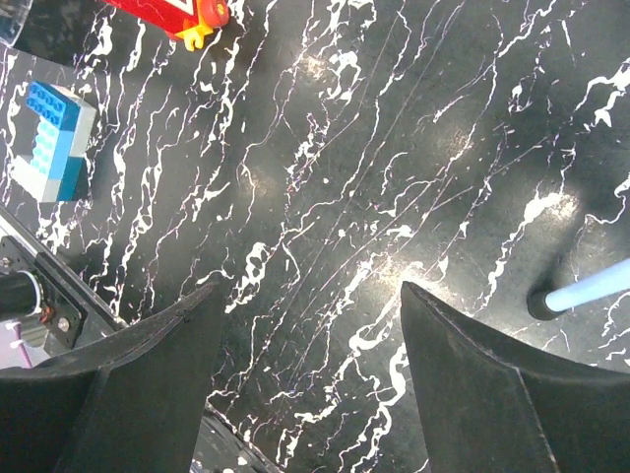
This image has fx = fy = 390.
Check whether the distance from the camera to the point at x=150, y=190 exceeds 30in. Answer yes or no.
no

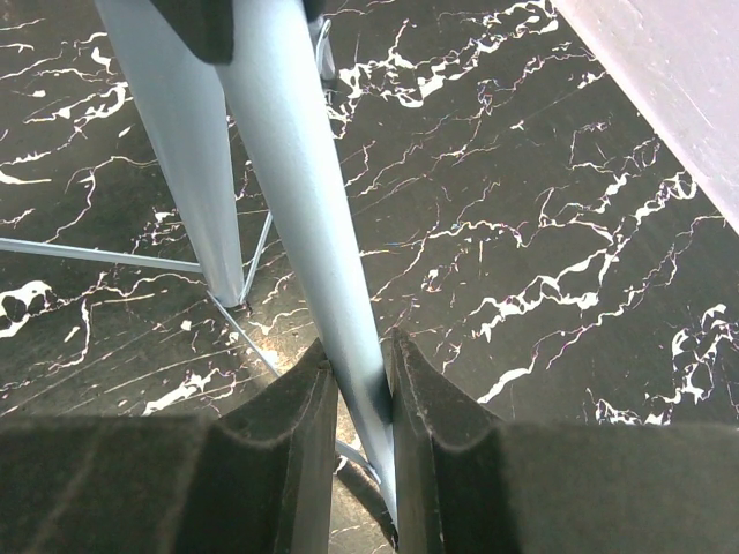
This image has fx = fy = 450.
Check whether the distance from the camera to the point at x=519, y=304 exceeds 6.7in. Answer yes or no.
yes

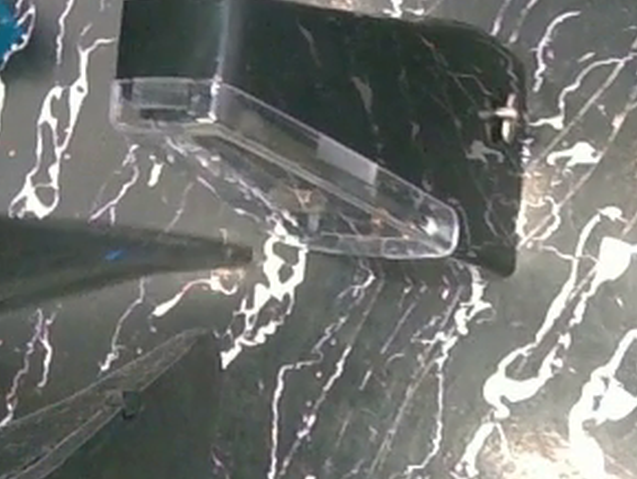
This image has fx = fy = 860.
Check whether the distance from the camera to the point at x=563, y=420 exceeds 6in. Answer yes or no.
yes

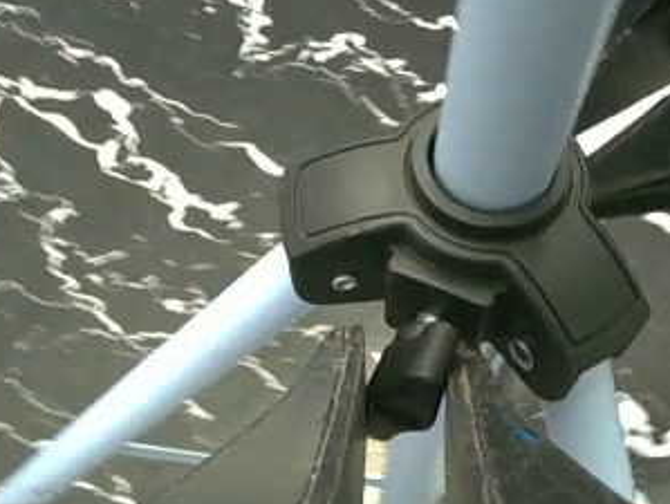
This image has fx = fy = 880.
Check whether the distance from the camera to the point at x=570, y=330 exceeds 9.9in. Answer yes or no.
no

